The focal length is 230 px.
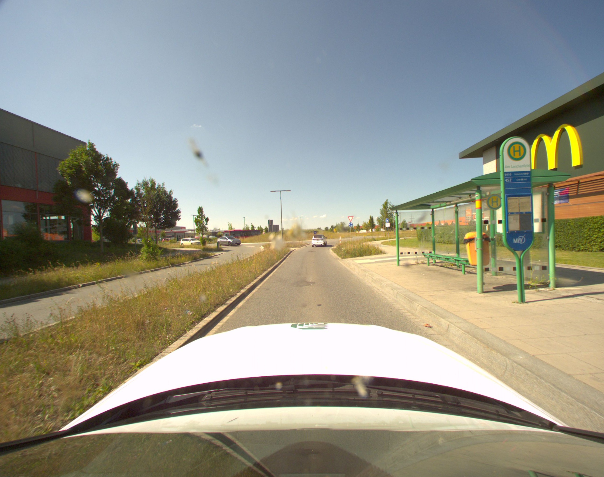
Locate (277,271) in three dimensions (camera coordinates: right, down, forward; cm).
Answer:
(-129, 153, 1017)

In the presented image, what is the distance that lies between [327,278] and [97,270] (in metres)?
11.8

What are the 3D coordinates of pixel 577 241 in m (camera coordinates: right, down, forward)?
(11.61, 0.20, 9.68)

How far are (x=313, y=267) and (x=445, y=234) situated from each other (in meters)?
14.2

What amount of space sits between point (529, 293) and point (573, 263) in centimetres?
457

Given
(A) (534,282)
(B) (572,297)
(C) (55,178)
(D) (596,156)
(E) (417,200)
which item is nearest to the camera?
(B) (572,297)

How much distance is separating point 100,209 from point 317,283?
72.3 ft

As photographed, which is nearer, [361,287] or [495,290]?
[495,290]

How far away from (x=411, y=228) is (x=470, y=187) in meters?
4.54

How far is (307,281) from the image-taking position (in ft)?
25.4

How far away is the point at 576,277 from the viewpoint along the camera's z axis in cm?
542

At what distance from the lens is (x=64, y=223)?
82.7ft

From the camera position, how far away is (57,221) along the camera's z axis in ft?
81.1

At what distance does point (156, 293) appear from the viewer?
5.10 metres

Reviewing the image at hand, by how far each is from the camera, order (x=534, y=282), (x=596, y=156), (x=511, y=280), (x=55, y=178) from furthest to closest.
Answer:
(x=55, y=178), (x=596, y=156), (x=511, y=280), (x=534, y=282)

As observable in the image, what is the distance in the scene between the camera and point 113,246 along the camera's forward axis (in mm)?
24470

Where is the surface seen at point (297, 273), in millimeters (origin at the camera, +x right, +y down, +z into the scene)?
(-372, 1545, 9760)

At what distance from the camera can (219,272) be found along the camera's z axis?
770 centimetres

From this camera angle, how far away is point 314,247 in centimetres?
2669

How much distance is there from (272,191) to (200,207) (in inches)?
484

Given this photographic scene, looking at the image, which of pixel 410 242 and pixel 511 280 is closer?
pixel 511 280

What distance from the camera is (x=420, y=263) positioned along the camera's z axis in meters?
9.53

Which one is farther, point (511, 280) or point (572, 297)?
point (511, 280)
